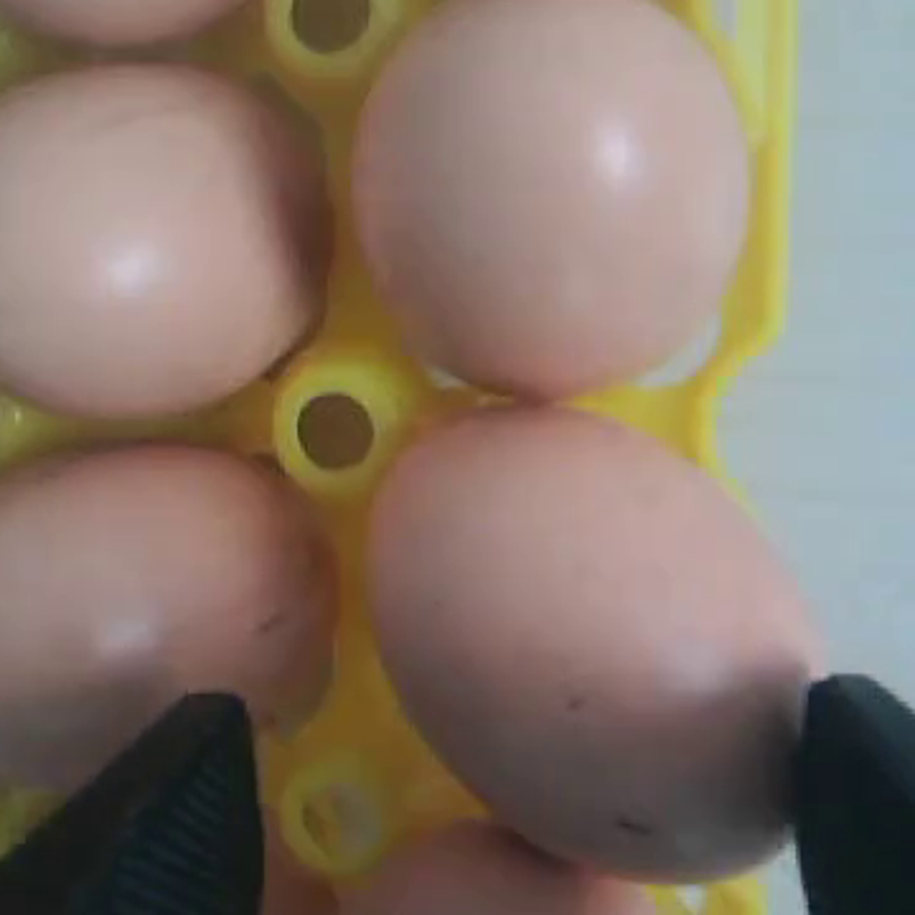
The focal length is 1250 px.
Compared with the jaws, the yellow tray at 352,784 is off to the left.
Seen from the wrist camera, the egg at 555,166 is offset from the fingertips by 0.003 m right.
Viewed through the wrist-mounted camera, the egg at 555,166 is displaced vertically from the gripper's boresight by 0.056 m up.
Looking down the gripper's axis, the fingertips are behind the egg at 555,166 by 0.020 m.
